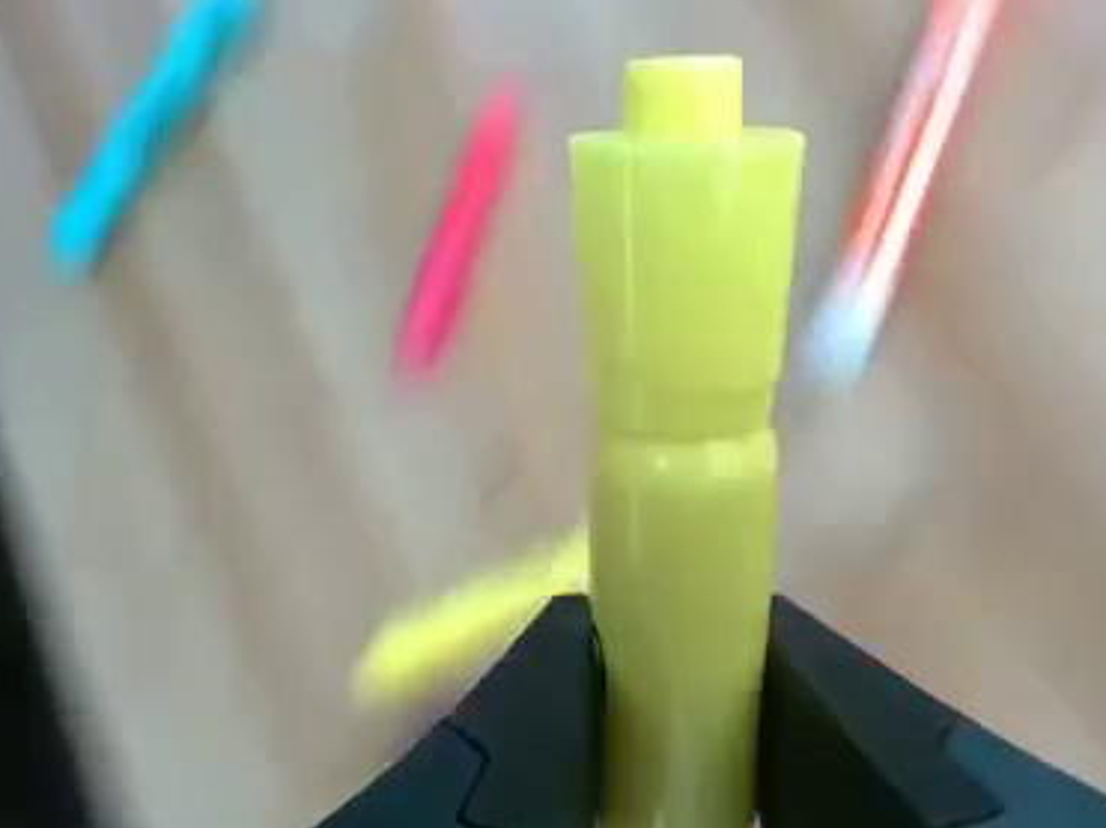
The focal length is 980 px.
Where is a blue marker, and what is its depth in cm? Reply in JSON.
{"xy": [219, 22], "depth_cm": 33.0}
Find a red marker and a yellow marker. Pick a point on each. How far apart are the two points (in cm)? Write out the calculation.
Red marker: pixel (436, 299), depth ≈ 30.7 cm
Yellow marker: pixel (690, 177), depth ≈ 7.8 cm
Gap across the image ≈ 6.6 cm
Depth gap = 30.7 − 7.8 = 22.9 cm
Total distance = √(gap across the image² + depth gap²) = √(6.6² + 22.9²) = 23.8 cm
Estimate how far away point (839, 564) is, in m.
0.267
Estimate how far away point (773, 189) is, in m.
0.080
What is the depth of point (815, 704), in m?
0.080
